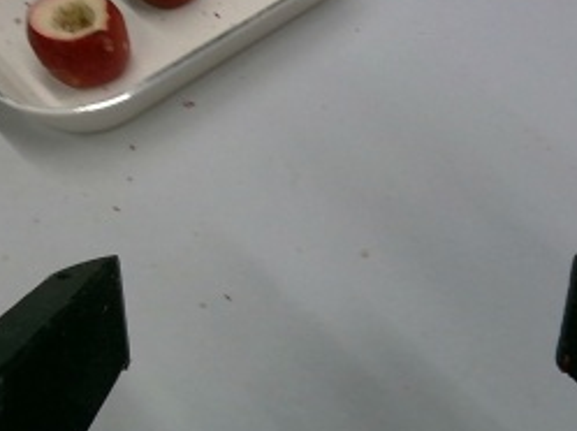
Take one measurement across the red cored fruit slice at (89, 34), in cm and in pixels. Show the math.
Actual span ≈ 2.8 cm
Edge pixels: (33, 49), (123, 26)
Span in pixels = √((123 − 33)² + (49 − 26)²) = 93 px
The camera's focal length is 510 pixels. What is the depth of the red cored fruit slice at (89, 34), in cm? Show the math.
Depth = focal length × actual span ÷ span in pixels = 510 × 2.8 ÷ 93 = 15.4 cm
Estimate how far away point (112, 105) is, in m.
0.149
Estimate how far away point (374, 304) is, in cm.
14.7
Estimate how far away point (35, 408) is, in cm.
6.5
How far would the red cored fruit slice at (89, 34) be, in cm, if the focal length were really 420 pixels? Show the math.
Depth = focal length × actual span ÷ span in pixels = 420 × 2.8 ÷ 93 = 12.6 cm
